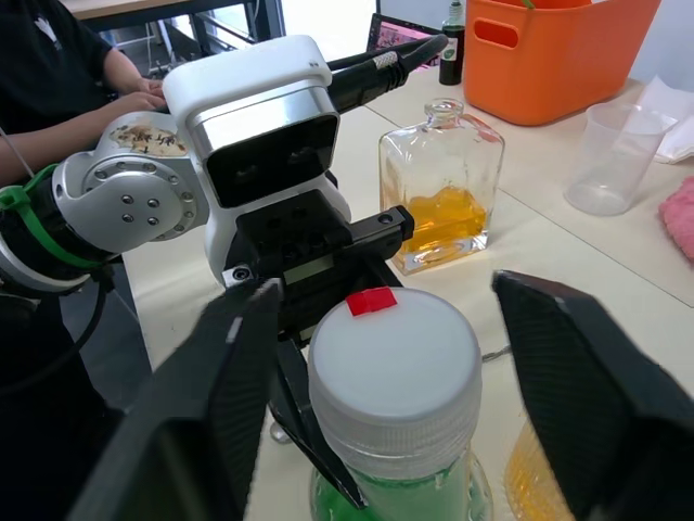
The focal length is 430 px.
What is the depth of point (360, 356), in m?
0.09
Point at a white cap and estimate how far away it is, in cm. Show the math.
Location: (397, 347)
Edges: (395, 289), (395, 479)
Size in the image = 479 - 289 = 190 px
Actual size ≈ 4.1 cm
Depth = focal length · actual size / size in the image = 430 · 4.1 / 190 = 9.3 cm
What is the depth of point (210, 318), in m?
0.08
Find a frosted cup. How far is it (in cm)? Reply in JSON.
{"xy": [607, 164], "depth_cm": 40.5}
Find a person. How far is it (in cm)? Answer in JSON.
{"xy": [65, 65], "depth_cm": 93.1}
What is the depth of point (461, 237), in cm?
38.9
